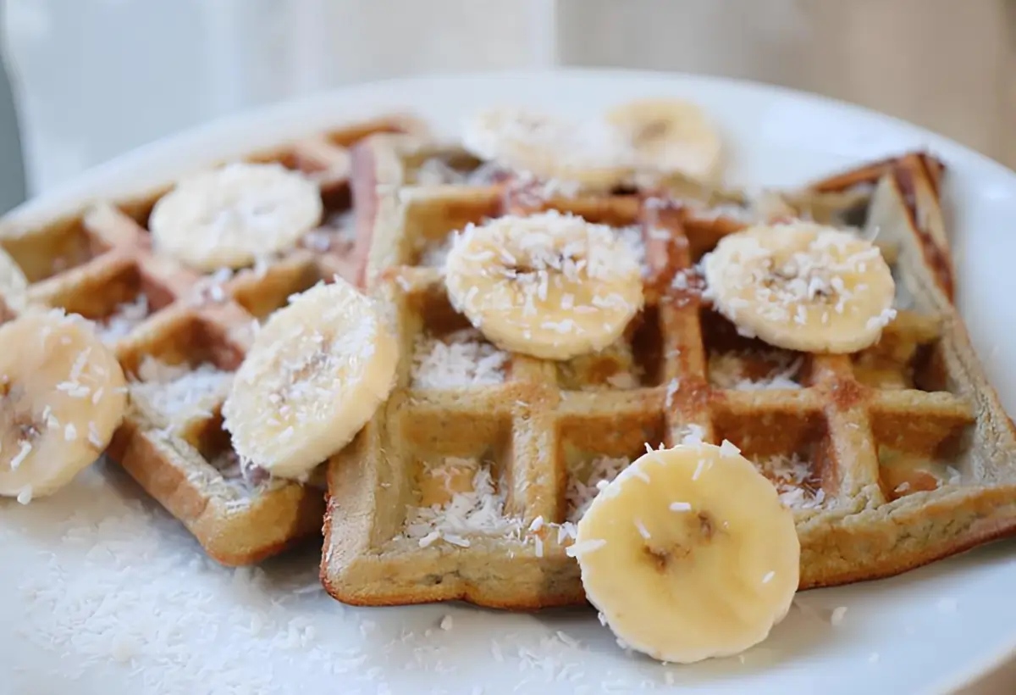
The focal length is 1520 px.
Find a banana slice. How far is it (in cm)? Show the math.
Location: (690, 553)
Edge pixels: (578, 529), (797, 576)
Apparent span = √((797 − 578)² + (576 − 529)²) = 224 px
Real span ≈ 3.1 cm
Distance = focal length × real span / apparent span = 1520 × 3.1 / 224 = 21.0 cm
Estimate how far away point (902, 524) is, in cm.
22.0
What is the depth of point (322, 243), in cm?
28.1
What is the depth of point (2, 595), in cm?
22.7
